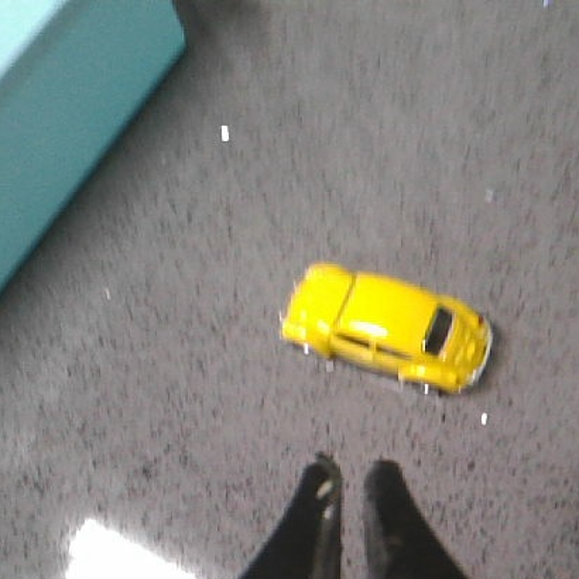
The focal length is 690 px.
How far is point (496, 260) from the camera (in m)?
0.375
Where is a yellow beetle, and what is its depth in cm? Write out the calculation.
Location: (383, 324)
Opposite edges: (293, 296), (486, 360)
Apparent size = √((486 − 293)² + (360 − 296)²) = 203 px
Physical size ≈ 10.5 cm
Distance = focal length × physical size ÷ apparent size = 690 × 10.5 ÷ 203 = 35.7 cm
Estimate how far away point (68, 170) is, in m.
0.441
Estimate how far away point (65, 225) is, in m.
0.447
